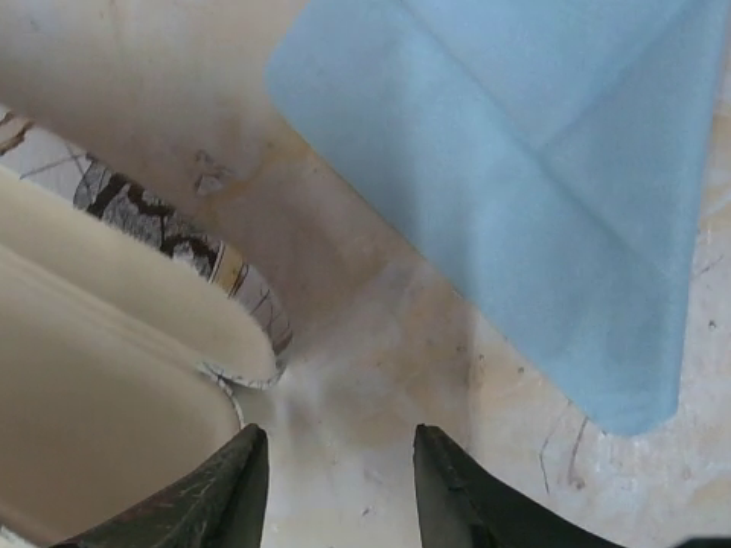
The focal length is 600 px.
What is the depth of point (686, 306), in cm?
14.4
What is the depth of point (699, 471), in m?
0.153
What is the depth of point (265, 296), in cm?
11.9
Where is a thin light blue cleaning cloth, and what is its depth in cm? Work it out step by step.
Location: (523, 125)
Edge pixels: (328, 161), (697, 212)
Size in the image = √((697 - 328)² + (212 - 161)²) = 373 px
Real size ≈ 9.0 cm
Distance = focal length × real size / size in the image = 600 × 9.0 / 373 = 14.5 cm
